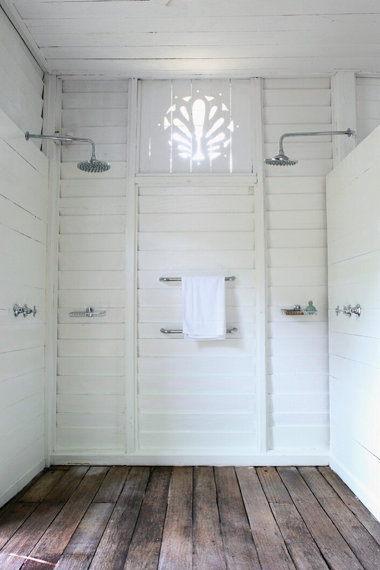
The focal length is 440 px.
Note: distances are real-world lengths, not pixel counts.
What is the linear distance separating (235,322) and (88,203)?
122cm

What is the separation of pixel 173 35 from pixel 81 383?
213 centimetres

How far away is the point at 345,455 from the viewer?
8.15ft

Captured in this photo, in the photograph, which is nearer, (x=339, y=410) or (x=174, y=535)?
(x=174, y=535)

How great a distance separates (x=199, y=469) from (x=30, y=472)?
98 cm

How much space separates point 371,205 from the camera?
7.07ft

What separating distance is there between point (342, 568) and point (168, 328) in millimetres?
1572

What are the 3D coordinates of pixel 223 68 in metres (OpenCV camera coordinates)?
(0.21, -1.37, 2.79)

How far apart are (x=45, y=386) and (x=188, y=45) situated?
222cm

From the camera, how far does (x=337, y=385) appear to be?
2641 mm

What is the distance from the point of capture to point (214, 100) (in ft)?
9.53

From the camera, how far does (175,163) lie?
114 inches

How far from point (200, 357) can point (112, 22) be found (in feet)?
6.49

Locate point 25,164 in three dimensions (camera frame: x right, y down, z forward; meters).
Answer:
(-0.92, -0.67, 2.45)

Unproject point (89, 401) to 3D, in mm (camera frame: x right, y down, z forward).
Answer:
(-636, 737, 2793)

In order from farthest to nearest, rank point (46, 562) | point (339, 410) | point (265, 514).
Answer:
point (339, 410) > point (265, 514) > point (46, 562)

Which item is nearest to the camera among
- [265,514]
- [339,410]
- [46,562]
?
[46,562]

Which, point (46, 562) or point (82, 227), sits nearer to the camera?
point (46, 562)

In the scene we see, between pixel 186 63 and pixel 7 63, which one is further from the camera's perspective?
pixel 186 63

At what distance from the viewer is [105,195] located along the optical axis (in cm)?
286

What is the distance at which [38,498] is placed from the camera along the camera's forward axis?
2.25 meters

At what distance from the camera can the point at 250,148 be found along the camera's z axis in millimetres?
2871

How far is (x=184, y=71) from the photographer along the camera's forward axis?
9.29ft
